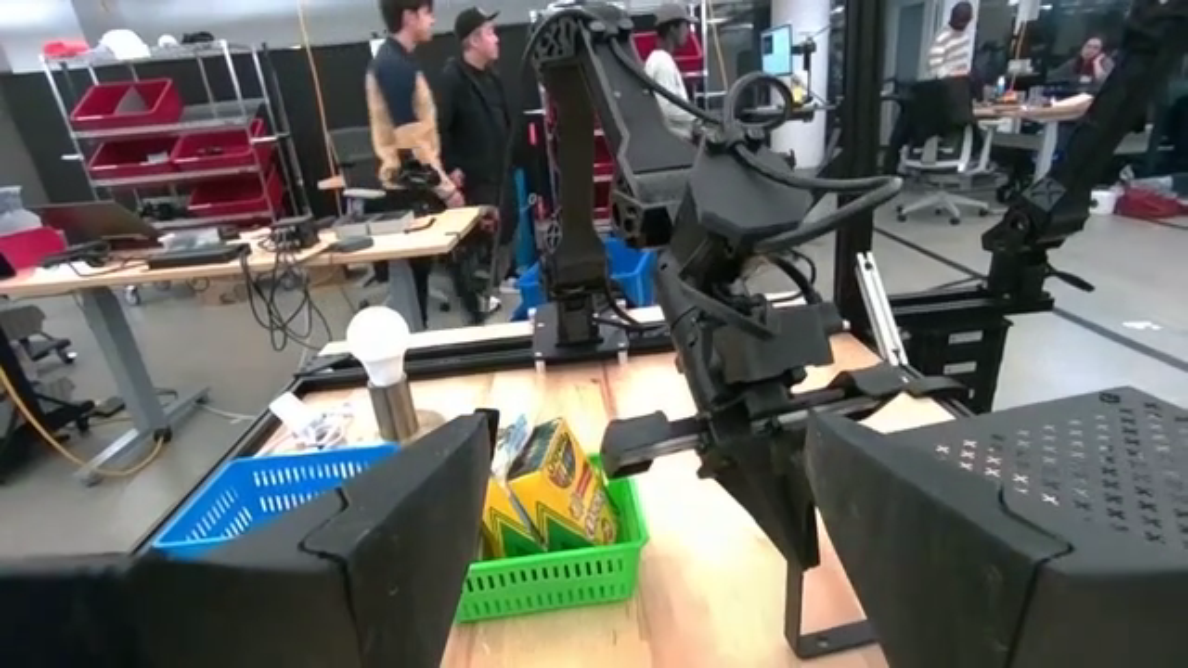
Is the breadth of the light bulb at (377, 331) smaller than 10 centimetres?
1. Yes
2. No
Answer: 1
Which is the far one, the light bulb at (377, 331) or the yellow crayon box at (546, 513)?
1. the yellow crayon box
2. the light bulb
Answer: 2
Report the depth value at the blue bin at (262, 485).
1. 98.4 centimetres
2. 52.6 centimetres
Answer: 2
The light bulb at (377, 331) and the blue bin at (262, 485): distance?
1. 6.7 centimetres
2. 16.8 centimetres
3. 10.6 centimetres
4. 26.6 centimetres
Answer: 2
